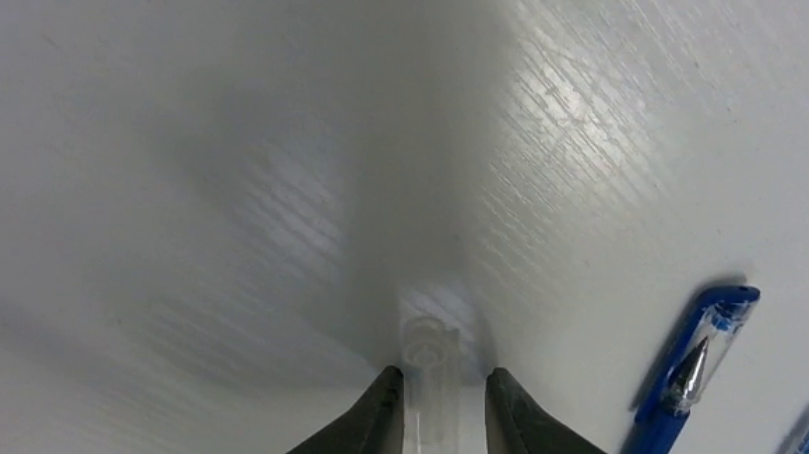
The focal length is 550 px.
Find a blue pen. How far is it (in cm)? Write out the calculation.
Position in the image: (716, 317)
Endpoints: (663, 359), (706, 385)
Size in the image = sqrt((706 - 663)**2 + (385 - 359)**2) = 50 px
True size ~ 1.4 cm
Depth = focal length * true size / size in the image = 550 * 1.4 / 50 = 15.4 cm
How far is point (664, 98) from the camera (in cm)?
11.3
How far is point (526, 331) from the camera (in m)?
0.145
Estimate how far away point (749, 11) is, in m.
0.105
